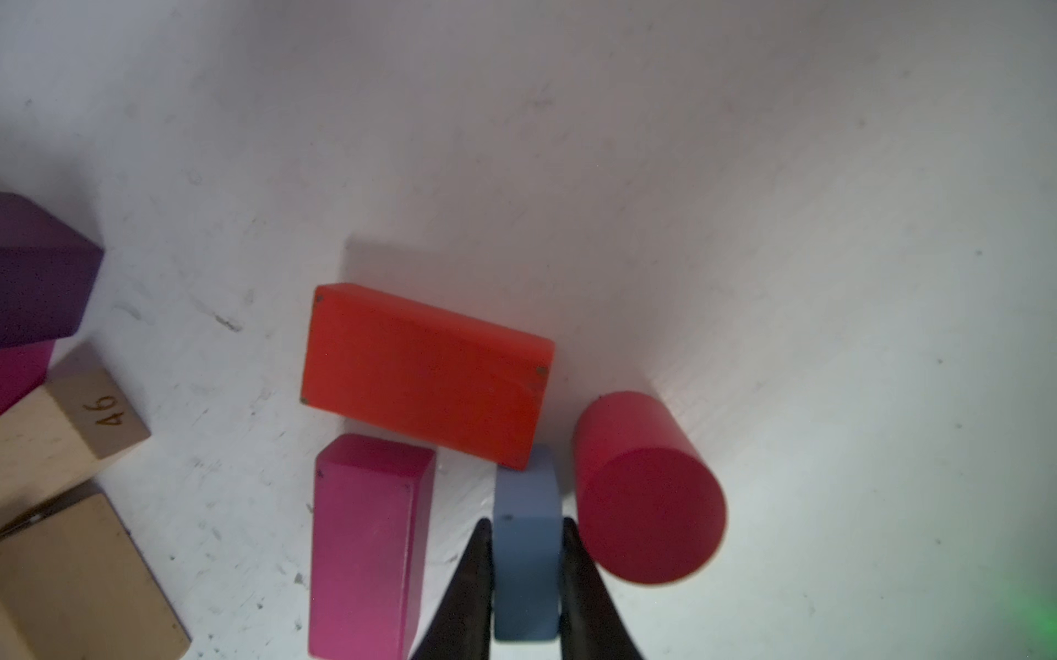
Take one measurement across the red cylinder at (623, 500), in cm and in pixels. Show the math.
Physical size ≈ 2.8 cm
Endpoints: (579, 532), (696, 450)
Apparent size = √((696 − 579)² + (532 − 450)²) = 143 px
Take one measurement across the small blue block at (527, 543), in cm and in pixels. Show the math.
Physical size ≈ 1.5 cm
Endpoints: (492, 543), (562, 543)
Apparent size = 562 − 492 = 70 px
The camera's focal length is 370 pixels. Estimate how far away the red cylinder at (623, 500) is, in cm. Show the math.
Distance = focal length × physical size / apparent size = 370 × 2.8 / 143 = 7.2 cm
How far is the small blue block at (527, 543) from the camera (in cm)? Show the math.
Distance = focal length × physical size / apparent size = 370 × 1.5 / 70 = 7.9 cm
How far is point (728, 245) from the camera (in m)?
0.09
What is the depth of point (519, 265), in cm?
9.7
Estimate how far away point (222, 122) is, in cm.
9.7
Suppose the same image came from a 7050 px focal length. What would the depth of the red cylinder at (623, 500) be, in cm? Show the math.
Distance = focal length × physical size / apparent size = 7050 × 2.8 / 143 = 138.0 cm
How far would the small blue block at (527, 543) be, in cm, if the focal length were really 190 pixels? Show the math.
Distance = focal length × physical size / apparent size = 190 × 1.5 / 70 = 4.1 cm
